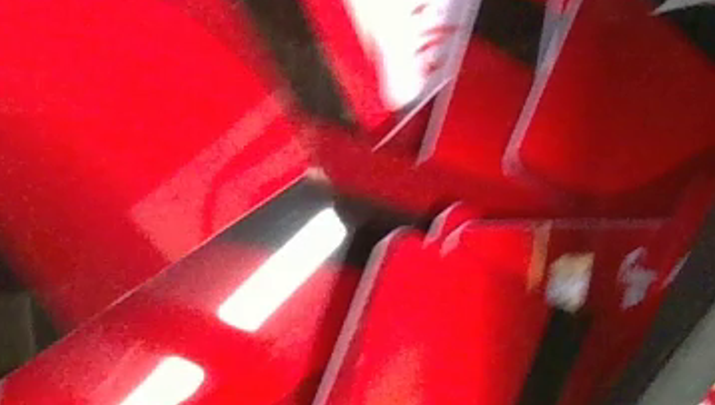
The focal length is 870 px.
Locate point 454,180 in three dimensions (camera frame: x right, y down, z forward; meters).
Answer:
(0.015, -0.003, 0.133)

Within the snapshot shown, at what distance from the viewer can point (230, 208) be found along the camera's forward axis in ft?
0.38

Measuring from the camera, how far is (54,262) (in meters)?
0.10

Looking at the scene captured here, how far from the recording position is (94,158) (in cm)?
10.7

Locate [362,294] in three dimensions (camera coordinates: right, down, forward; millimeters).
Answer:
(1, 14, 127)

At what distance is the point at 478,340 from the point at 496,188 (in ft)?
0.08

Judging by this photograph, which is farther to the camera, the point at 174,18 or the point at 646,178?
the point at 646,178

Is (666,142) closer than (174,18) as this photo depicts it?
No

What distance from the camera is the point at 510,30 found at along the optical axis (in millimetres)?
136

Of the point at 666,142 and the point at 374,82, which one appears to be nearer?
the point at 374,82

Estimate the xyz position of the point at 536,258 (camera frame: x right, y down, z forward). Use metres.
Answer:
(0.029, 0.009, 0.142)

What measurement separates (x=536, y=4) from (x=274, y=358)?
2.68 inches

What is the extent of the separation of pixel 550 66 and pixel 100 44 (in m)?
0.07

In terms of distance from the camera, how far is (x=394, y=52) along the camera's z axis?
12.8 centimetres

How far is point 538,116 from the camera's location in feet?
0.46

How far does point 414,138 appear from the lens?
0.13 m

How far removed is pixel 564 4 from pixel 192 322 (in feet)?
0.25

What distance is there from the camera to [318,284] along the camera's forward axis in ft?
0.40

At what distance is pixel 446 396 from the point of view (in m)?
0.14

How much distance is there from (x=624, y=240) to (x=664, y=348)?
0.84 inches
